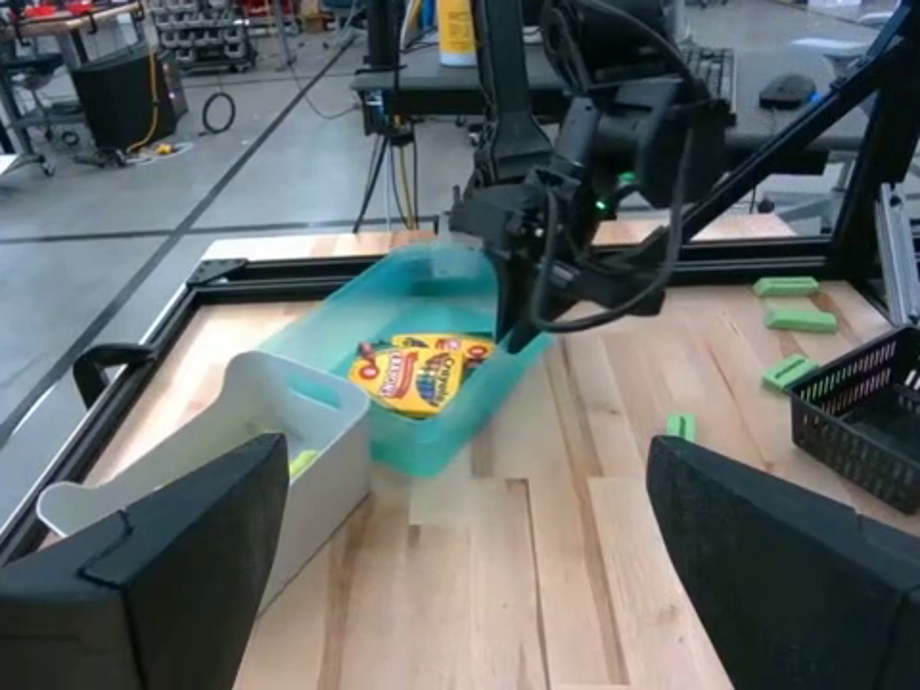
What is the depth gap between the gripper fingertips and the yellow pack at (x=409, y=376), along the approach direction only?
39.8 cm.
The yellow pack at (x=409, y=376) sits on which side of the fingers, left or right?
Left.
